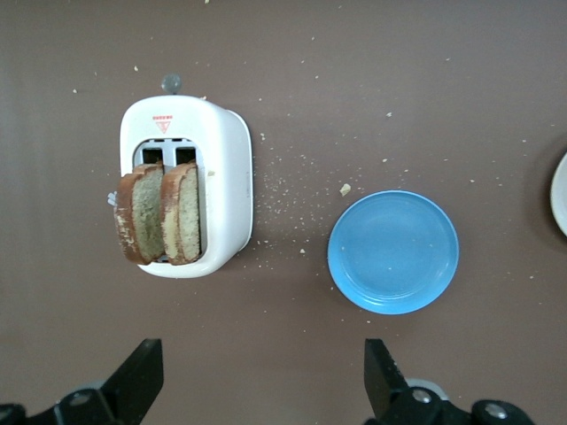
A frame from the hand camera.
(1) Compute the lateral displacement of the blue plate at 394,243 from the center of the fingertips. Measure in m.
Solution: Estimate: 0.182m right.
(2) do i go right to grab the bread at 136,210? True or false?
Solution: False.
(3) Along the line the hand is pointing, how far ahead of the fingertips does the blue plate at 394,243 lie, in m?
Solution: That'd be 0.382m.
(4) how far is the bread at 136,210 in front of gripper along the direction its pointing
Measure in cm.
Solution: Roughly 19.4cm ahead of the tips.
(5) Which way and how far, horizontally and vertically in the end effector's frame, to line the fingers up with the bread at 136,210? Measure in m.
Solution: It's 0.145m left and 0.052m up.
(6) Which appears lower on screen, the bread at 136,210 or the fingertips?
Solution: In the camera image, the fingertips appear lower than the bread at 136,210.
